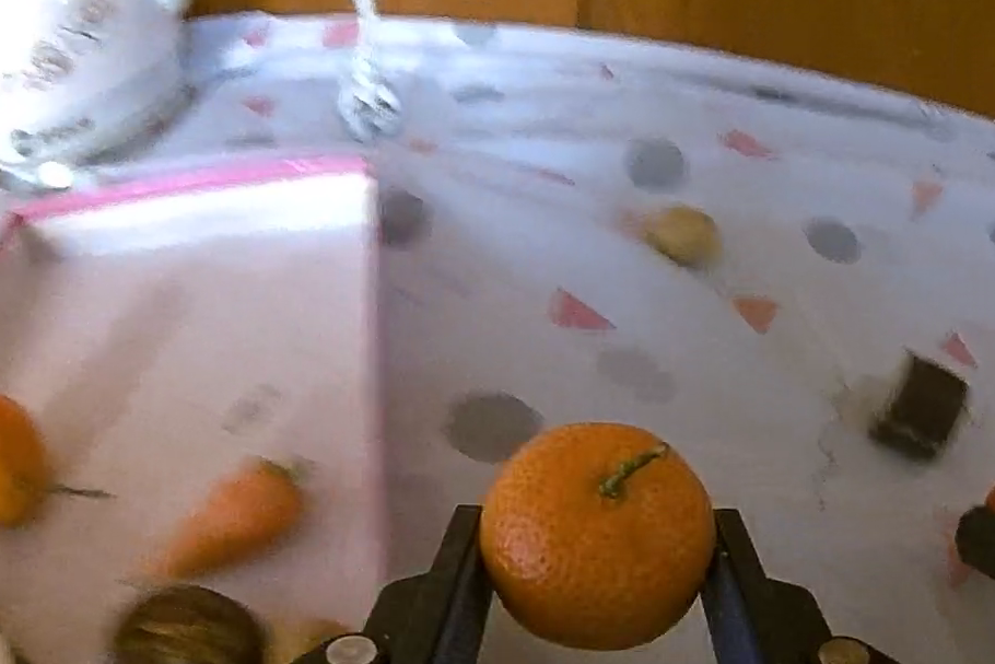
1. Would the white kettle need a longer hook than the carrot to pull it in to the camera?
yes
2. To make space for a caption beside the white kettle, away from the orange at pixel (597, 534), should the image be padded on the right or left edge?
left
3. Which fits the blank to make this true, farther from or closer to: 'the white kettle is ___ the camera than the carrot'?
farther from
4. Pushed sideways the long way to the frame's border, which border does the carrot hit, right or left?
right
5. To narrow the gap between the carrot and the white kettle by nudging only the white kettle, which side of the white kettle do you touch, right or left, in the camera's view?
left
